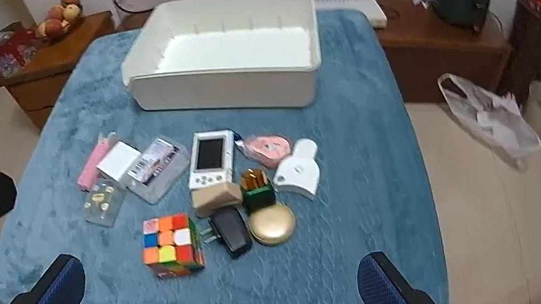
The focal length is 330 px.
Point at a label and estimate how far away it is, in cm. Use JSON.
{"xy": [156, 171], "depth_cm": 43.0}
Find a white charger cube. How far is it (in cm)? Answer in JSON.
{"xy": [116, 161], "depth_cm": 45.9}
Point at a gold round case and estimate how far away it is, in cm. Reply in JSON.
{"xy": [271, 222], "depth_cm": 37.7}
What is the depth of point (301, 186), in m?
0.392
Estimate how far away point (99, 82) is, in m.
0.638
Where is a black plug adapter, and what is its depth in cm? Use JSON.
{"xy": [234, 238], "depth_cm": 36.7}
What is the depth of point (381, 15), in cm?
101.9
